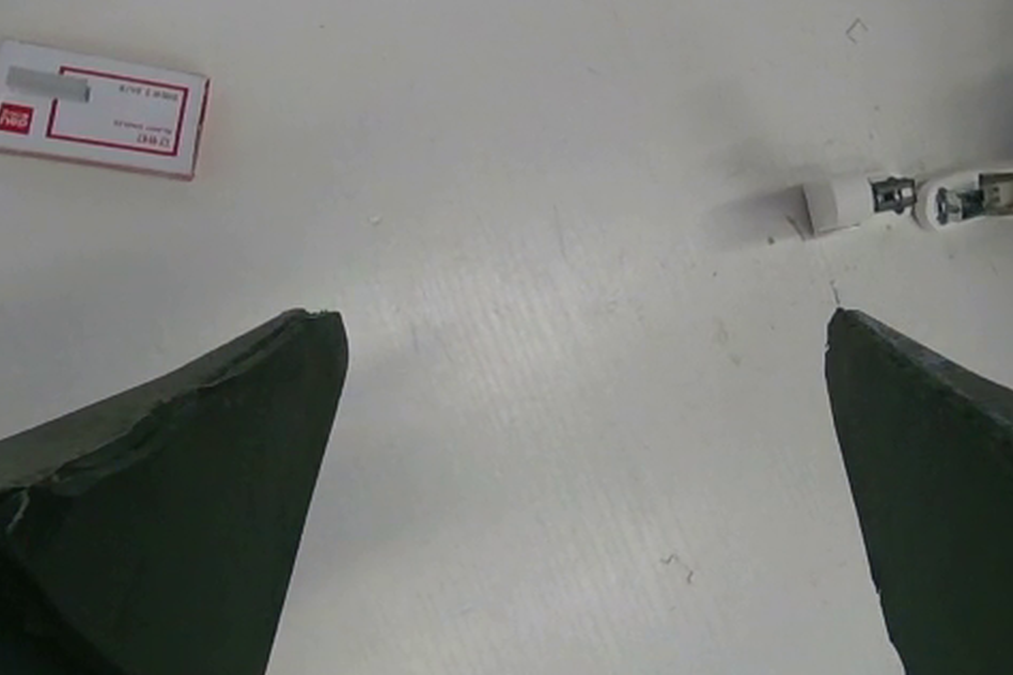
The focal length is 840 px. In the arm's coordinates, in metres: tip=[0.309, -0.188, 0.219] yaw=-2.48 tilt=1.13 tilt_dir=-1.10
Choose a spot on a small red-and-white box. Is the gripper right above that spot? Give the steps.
Small red-and-white box: at (71, 107)
Where the gripper would land: (397, 368)
Error right in the picture ≈ -0.123 m
Error up in the picture ≈ 0.087 m
Picture right, in the arm's axes = (cos(yaw), sin(yaw)) = (cos(-2.48), sin(-2.48)) = (-0.789, -0.614)
Picture up, in the arm's axes = (-sin(yaw), cos(yaw)) = (0.614, -0.789)
Move = error right · picture right + error up · picture up = -0.123 · (-0.789, -0.614) + 0.087 · (0.614, -0.789) = (0.150, 0.007) m
Target = tip + move = (0.309, -0.188) + (0.150, 0.007) = (0.459, -0.181) m
Distance to move = √(0.150² + 0.007²) = 0.150 m
Lined up (within 0.02 m)? 0.150 ≥ 0.02, so no
